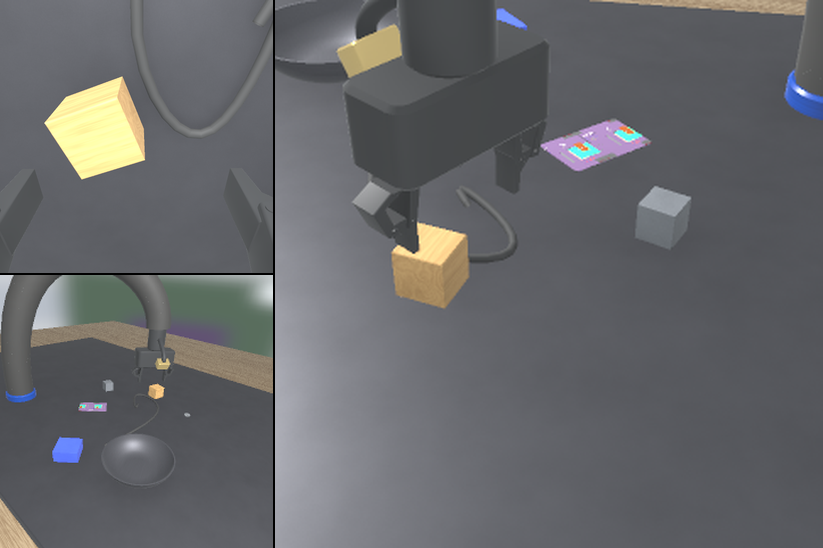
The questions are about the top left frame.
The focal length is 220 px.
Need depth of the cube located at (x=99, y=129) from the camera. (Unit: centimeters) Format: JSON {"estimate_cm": 11.0}
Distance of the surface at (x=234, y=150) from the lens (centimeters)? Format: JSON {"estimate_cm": 16.1}
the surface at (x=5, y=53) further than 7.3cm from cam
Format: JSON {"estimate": true}
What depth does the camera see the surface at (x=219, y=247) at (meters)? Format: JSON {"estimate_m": 0.219}
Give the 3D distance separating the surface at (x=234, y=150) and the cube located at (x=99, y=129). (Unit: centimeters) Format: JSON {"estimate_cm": 10.5}
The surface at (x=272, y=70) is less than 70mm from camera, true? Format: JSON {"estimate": false}
